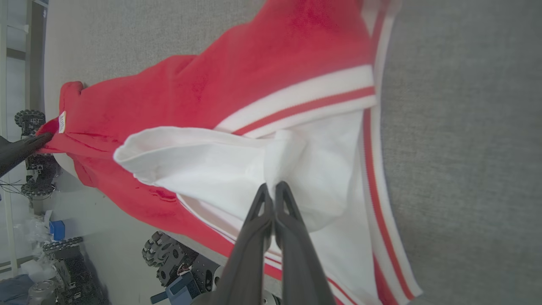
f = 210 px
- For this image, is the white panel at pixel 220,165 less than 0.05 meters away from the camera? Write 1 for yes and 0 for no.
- 0
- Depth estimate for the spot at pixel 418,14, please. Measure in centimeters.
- The range from the camera to the spot at pixel 418,14 is 7.8 centimeters.
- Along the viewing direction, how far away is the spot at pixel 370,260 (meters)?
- Seen from the camera, the spot at pixel 370,260 lies at a depth of 0.094 meters.
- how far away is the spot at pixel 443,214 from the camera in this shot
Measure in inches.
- The depth of the spot at pixel 443,214 is 3.1 inches.
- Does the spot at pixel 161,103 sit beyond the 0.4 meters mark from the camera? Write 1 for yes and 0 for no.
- 0
